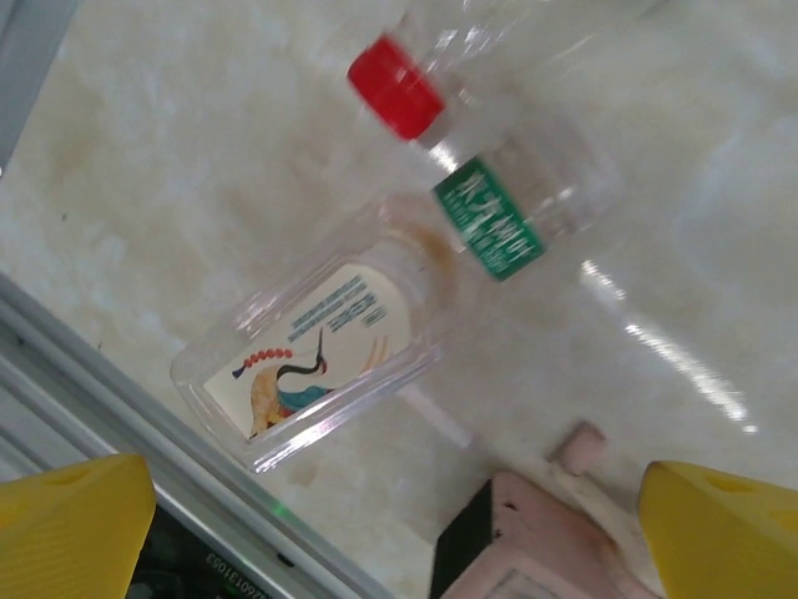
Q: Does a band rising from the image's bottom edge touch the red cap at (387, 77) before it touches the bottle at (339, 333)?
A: no
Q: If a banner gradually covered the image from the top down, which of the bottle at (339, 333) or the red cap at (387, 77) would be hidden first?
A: the red cap
